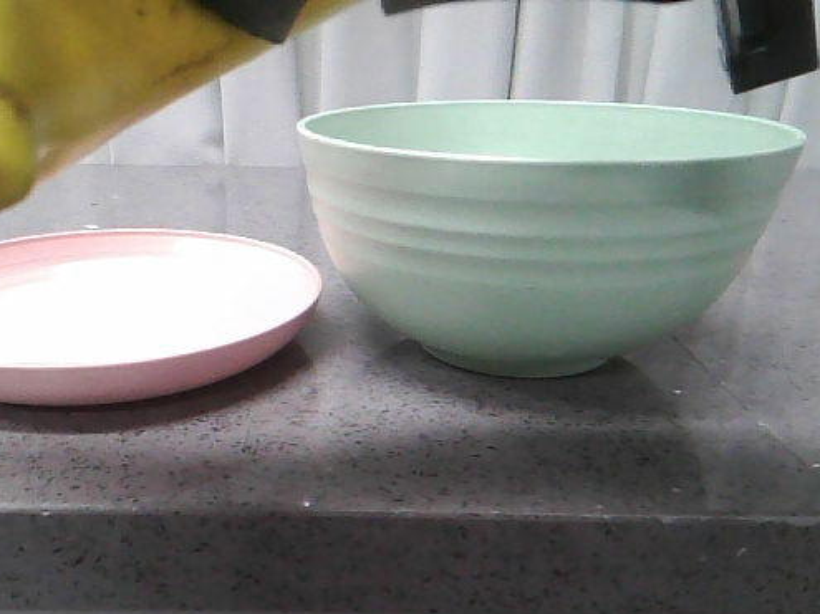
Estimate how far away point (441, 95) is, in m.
0.802
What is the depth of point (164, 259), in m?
0.458
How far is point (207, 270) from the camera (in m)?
0.451
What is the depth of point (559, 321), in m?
0.284
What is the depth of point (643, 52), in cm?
82.0
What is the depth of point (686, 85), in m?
0.789
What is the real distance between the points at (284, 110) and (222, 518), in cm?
64.6
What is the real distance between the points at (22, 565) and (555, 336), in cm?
19.8
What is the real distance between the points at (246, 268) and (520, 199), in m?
0.210
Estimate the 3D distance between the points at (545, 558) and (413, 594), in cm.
4.3
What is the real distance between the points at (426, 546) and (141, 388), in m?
0.116
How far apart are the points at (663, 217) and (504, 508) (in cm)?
10.8
